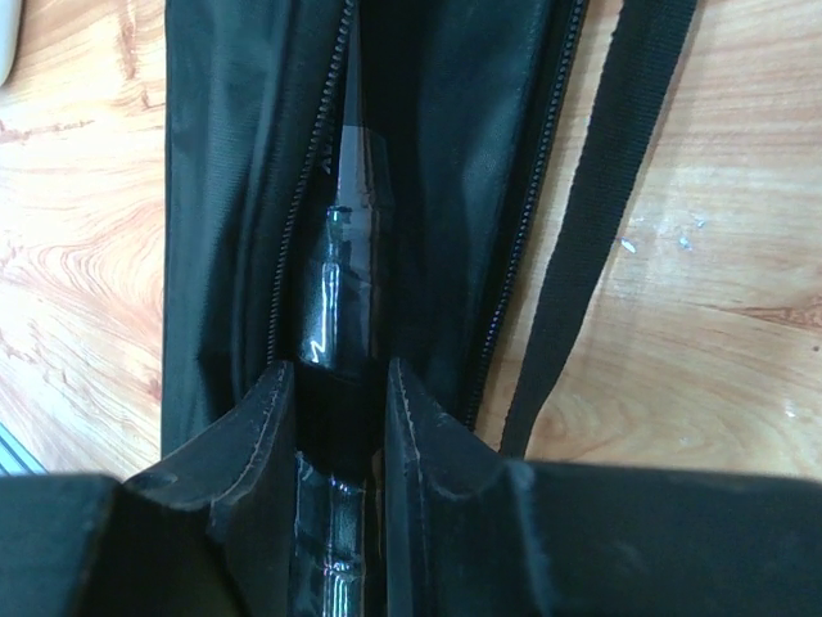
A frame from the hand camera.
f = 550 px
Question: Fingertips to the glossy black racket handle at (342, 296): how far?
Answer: 3.1 centimeters

